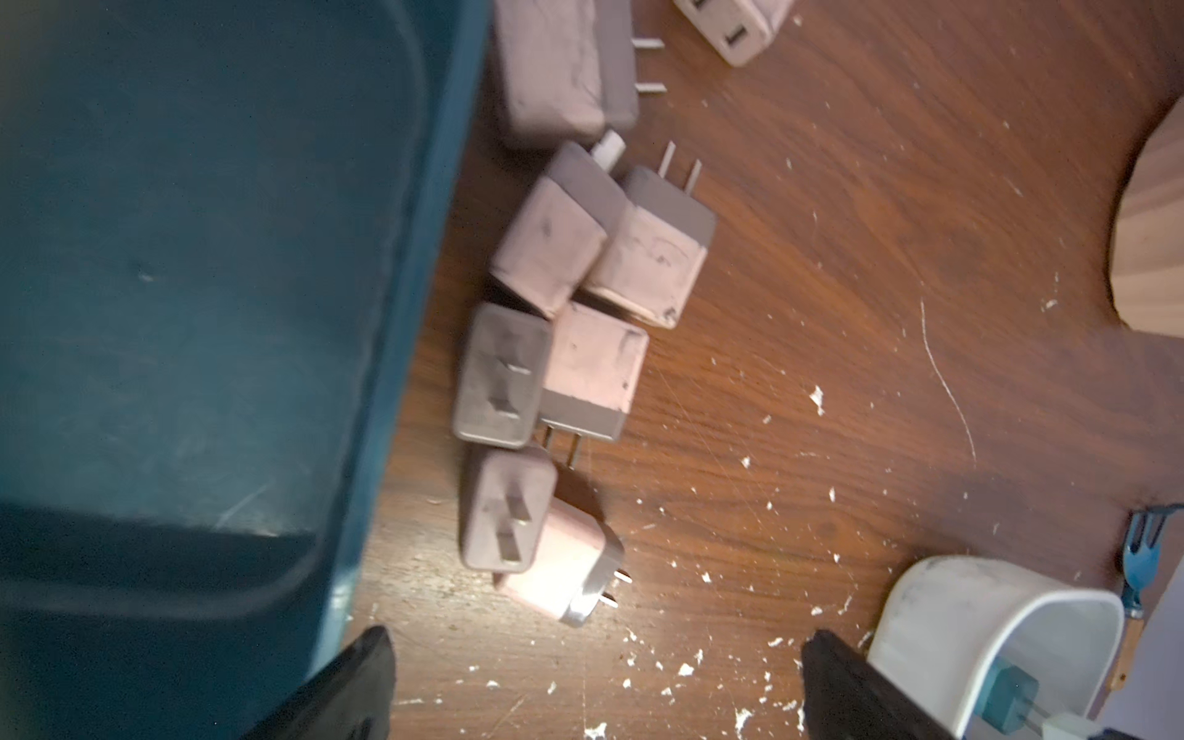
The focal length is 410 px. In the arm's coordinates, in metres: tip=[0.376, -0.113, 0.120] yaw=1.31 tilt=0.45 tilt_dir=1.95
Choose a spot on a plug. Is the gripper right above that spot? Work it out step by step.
Plug: pixel (643, 275)
Going straight down, the gripper lands at: (537, 511)
Gap right in the image ≈ 0.047 m
Gap up in the image ≈ 0.075 m
Image right, in the arm's axes = (cos(yaw), sin(yaw)) = (cos(1.31), sin(1.31)) = (0.258, 0.966)
Image up, in the arm's axes = (-sin(yaw), cos(yaw)) = (-0.966, 0.258)
Move = gap right * image right + gap up * image up = 0.047 * (0.258, 0.966) + 0.075 * (-0.966, 0.258) = (-0.060, 0.065) m
Target = tip + move = (0.376, -0.113) + (-0.060, 0.065) = (0.316, -0.048) m
Distance to move = sqrt((-0.060)^2 + 0.065^2) = 0.088 m
Lined up (within 0.02 m)? 0.088 >= 0.02, so no
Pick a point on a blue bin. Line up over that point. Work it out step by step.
Blue bin: pixel (232, 145)
Going straight down, the gripper lands at: (537, 511)
Gap right in the image ≈ -0.084 m
Gap up in the image ≈ 0.113 m
Image right, in the arm's axes = (cos(yaw), sin(yaw)) = (cos(1.31), sin(1.31)) = (0.258, 0.966)
Image up, in the arm's axes = (-sin(yaw), cos(yaw)) = (-0.966, 0.258)
Move = gap right * image right + gap up * image up = -0.084 * (0.258, 0.966) + 0.113 * (-0.966, 0.258) = (-0.131, -0.052) m
Target = tip + move = (0.376, -0.113) + (-0.131, -0.052) = (0.245, -0.165) m
Distance to move = sqrt((-0.131)^2 + (-0.052)^2) = 0.141 m
Lined up to begin with (within 0.02 m)? 0.141 >= 0.02, so no
